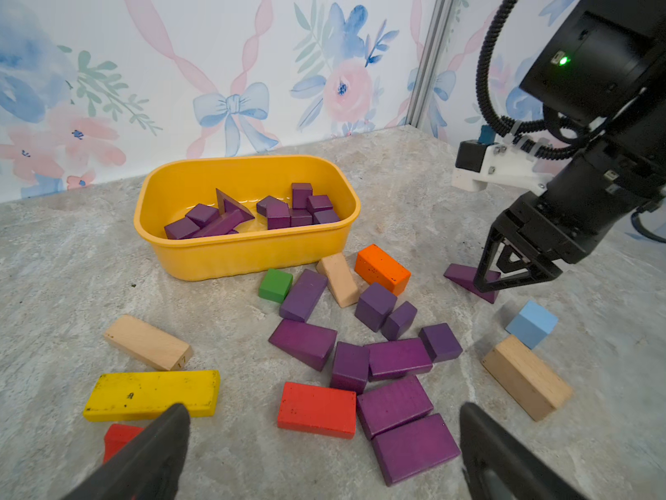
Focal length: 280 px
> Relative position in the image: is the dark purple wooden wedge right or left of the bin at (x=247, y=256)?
Right
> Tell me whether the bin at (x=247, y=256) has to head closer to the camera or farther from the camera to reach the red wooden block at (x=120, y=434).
Closer
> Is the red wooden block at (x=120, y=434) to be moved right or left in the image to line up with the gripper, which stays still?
Right
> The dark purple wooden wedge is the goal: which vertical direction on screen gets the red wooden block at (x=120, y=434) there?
Up
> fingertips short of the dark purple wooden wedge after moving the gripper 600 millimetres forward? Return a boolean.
False
